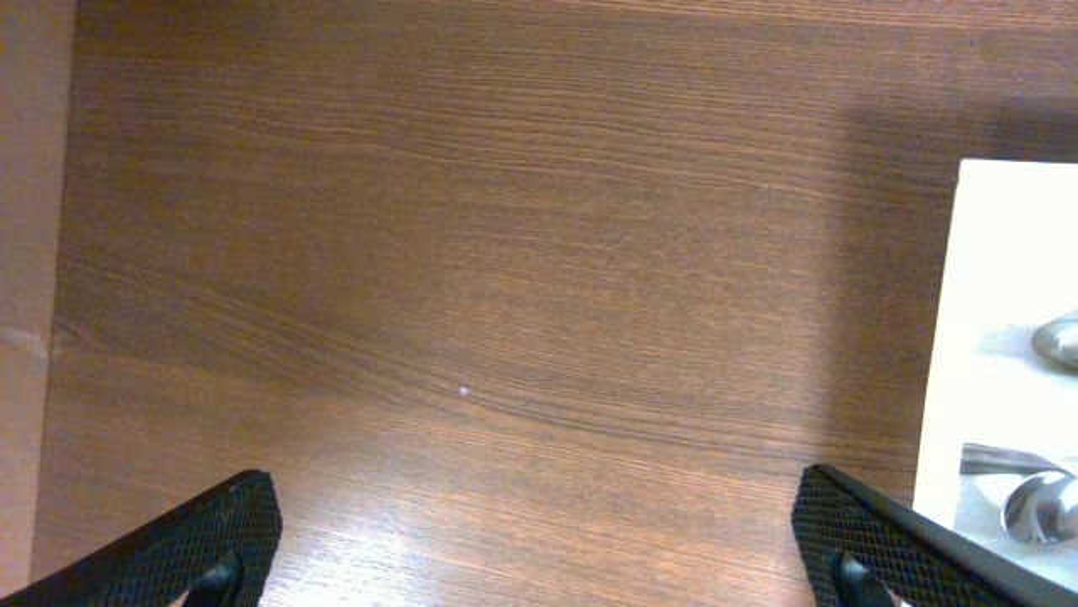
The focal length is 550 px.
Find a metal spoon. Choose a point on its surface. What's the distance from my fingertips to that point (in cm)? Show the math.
Where the fingertips would meet: pixel (535, 498), depth ~ 9.5 cm
Metal spoon: pixel (1038, 516), depth ~ 30.1 cm
Ahead = object depth - fingertip depth = 30.1 - 9.5 = 20.6 cm
Right of the fingertips ~ 27.7 cm
Down from the fingertips ~ 8.4 cm
Straight-line distance = sqrt(ahead**2 + right**2 + down**2) = sqrt(20.6**2 + 27.7**2 + 8.4**2) = 35.5 cm
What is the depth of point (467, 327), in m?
0.367
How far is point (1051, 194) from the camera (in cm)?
25.9
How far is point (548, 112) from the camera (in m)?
0.354
